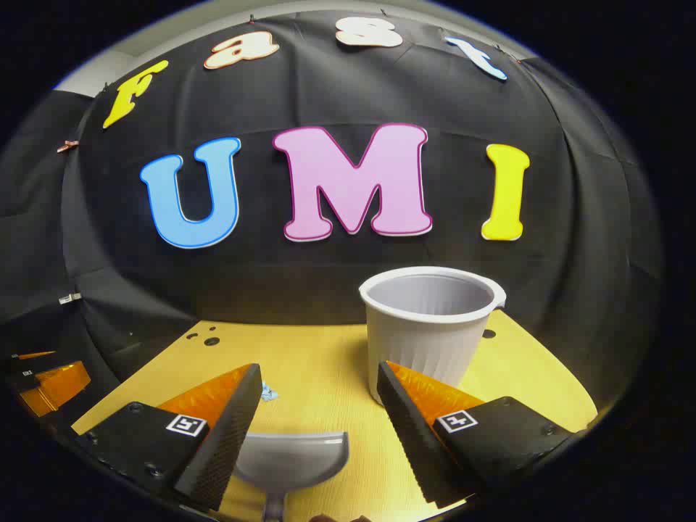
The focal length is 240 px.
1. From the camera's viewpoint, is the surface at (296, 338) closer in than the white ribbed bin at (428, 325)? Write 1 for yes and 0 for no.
0
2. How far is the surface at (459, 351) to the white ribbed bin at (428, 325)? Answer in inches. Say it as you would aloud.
three inches
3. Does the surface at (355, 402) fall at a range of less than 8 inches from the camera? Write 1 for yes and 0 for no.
0
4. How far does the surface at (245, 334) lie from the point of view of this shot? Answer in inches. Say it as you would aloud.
twenty-five inches
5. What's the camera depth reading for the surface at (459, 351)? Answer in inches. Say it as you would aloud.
ten inches
